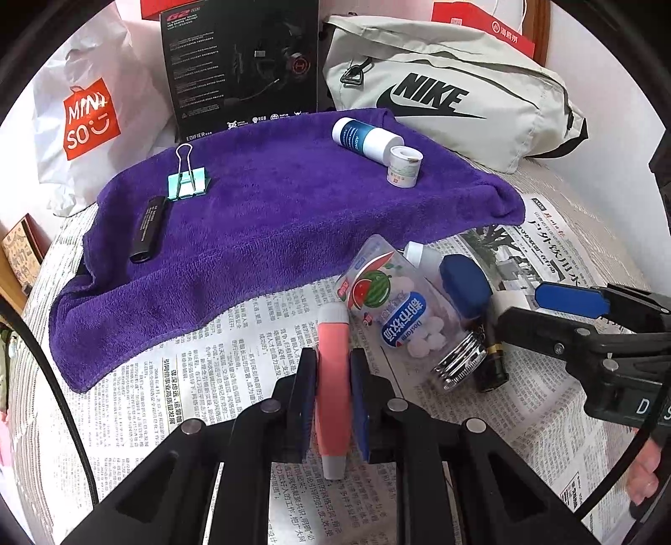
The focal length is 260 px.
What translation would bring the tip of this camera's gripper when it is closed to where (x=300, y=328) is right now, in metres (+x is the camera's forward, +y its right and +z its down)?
(0.007, -0.016, -0.014)

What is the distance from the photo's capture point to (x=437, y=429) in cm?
6.9

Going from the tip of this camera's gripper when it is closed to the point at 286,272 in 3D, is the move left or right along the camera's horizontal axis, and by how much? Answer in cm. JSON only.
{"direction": "left", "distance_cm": 2.4}

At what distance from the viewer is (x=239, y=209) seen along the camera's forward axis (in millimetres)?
190

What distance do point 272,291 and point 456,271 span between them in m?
0.102

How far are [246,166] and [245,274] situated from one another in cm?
16.6

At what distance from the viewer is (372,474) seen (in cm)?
9.1

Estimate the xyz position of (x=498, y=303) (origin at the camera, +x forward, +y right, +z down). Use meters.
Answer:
(0.119, 0.092, 0.007)

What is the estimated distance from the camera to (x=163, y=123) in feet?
0.801

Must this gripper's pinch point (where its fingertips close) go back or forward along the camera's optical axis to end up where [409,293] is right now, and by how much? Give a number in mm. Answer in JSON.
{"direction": "back", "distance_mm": 21}

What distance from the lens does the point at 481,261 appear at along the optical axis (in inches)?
6.64

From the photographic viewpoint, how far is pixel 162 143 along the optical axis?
0.261 metres

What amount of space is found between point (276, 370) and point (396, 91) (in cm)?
34.9

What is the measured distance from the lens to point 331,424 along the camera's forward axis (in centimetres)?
9.9

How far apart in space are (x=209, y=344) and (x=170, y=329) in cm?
2.6

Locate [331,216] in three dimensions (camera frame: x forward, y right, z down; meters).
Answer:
(0.134, 0.000, -0.040)

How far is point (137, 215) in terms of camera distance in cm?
19.1

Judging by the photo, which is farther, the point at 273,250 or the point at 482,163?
the point at 482,163

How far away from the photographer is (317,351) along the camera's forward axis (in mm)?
129

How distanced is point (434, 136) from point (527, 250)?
205 millimetres

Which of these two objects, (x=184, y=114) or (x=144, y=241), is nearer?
(x=144, y=241)

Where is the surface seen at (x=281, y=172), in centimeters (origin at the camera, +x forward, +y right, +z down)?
(22.3, -4.8, -11.2)

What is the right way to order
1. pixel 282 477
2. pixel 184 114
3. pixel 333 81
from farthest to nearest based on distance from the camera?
pixel 333 81, pixel 184 114, pixel 282 477

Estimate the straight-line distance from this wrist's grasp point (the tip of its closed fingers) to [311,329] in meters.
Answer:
0.019

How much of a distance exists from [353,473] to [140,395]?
121 mm

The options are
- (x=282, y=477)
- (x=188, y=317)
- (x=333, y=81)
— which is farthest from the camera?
(x=333, y=81)

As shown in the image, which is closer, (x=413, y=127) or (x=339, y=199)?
(x=339, y=199)
